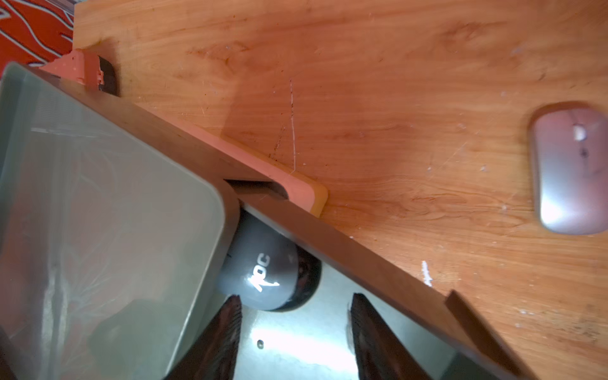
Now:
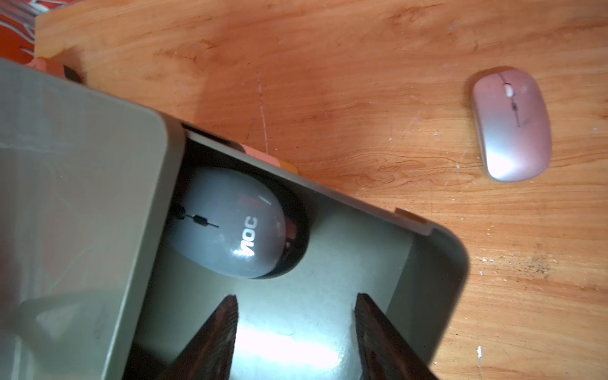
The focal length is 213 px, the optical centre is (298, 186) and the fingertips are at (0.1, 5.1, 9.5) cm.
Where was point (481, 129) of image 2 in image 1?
[539, 172]
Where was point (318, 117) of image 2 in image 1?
[351, 136]
